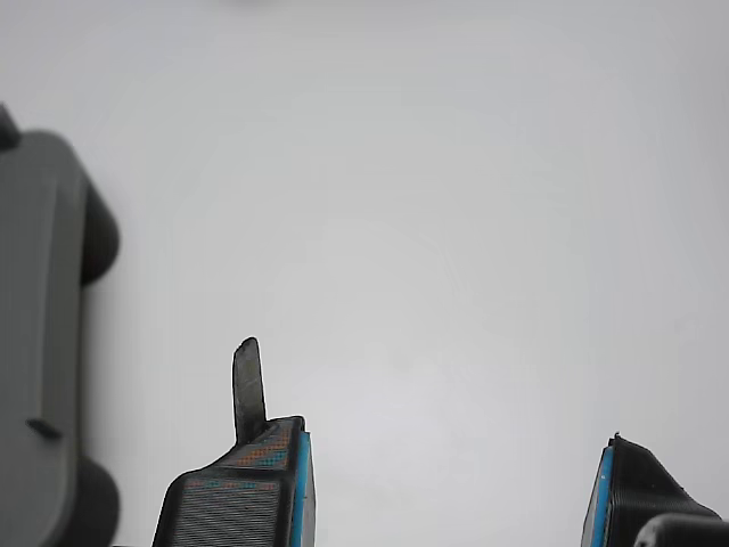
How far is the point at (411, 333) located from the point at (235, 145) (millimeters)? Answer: About 121mm
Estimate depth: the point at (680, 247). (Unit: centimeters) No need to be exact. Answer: About 32cm
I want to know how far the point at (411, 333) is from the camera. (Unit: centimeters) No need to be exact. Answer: About 30cm
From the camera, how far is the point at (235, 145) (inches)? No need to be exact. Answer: About 14in
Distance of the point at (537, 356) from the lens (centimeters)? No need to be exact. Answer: About 30cm
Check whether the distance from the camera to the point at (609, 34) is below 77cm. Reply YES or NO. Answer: YES
